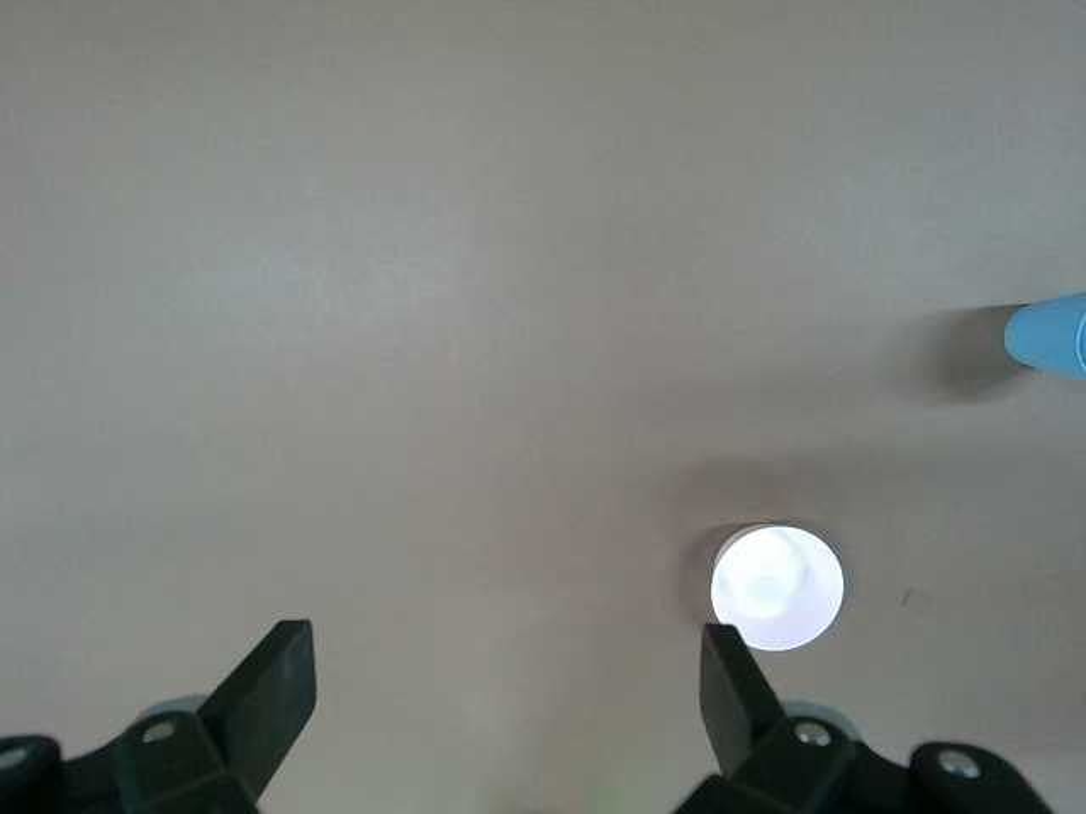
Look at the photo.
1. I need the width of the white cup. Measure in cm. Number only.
12.0
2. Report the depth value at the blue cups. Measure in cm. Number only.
52.1
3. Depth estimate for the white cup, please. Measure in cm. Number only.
63.5
